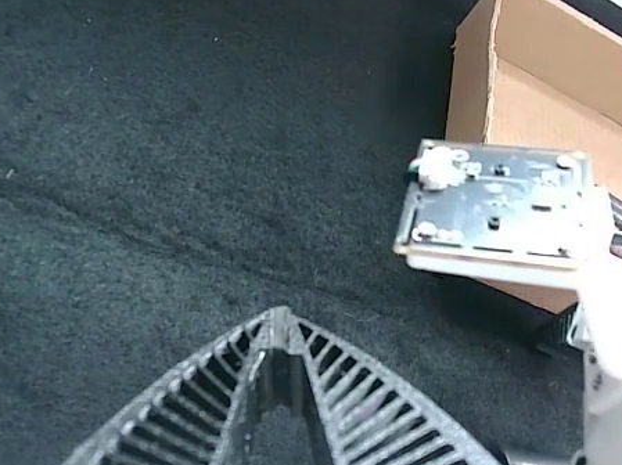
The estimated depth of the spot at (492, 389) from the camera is 232 millimeters.
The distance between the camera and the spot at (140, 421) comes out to 94 millimeters.
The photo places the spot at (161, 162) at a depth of 216 millimeters.
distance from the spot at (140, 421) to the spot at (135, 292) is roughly 99 millimeters
